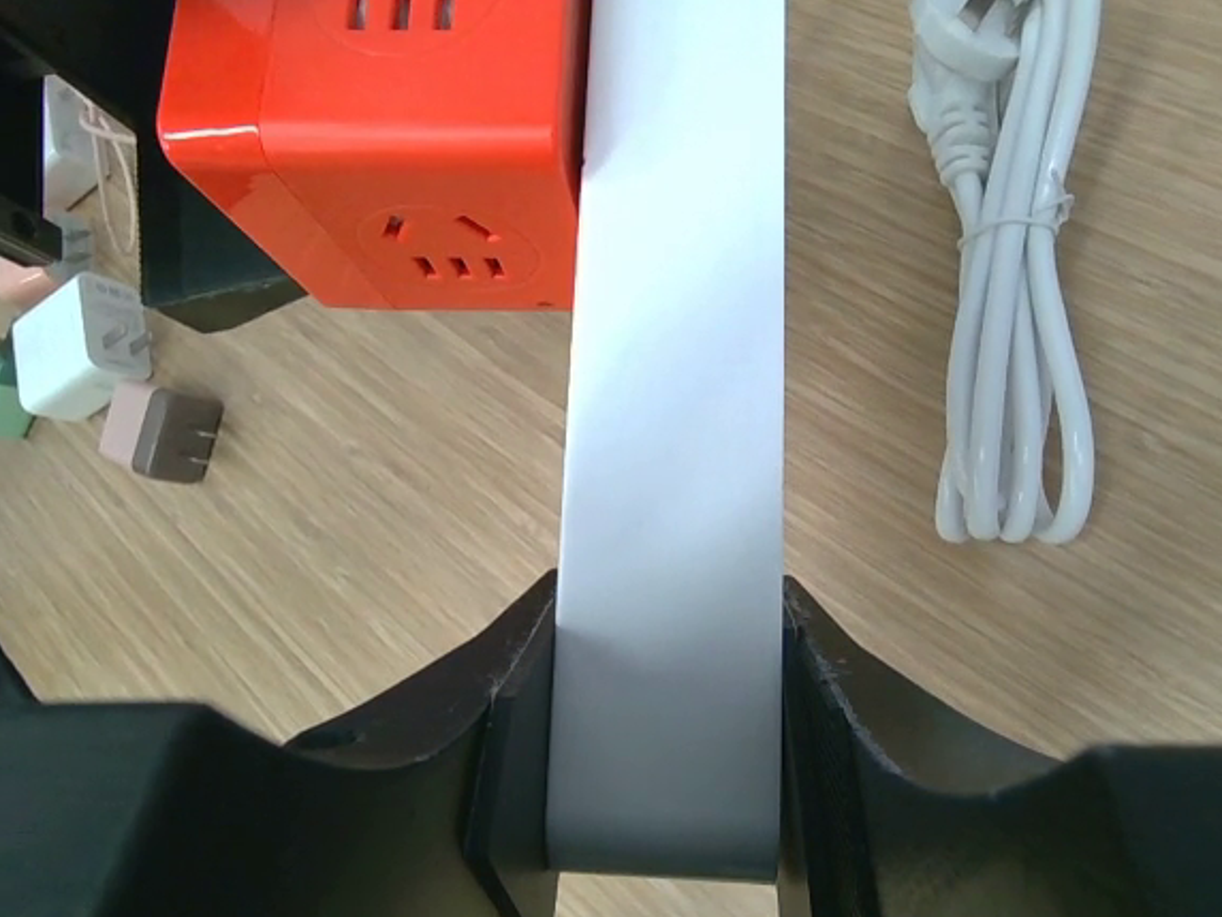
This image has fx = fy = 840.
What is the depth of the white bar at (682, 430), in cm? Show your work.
Real span ≈ 3.0 cm
Edge pixels: (568, 427), (780, 433)
Span in the image = √((780 − 568)² + (433 − 427)²) = 212 px
Distance = focal length × real span / span in the image = 840 × 3.0 / 212 = 11.9 cm
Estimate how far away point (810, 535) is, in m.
0.270
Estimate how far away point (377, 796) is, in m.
0.050
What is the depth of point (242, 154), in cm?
11.9
